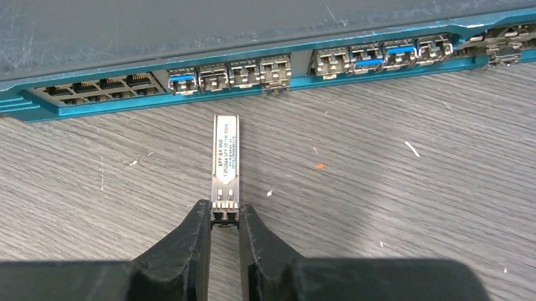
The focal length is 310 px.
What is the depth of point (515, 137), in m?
0.151
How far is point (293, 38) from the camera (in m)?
0.127
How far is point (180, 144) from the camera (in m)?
0.171
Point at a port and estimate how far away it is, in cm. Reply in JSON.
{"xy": [213, 79], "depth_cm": 14.0}
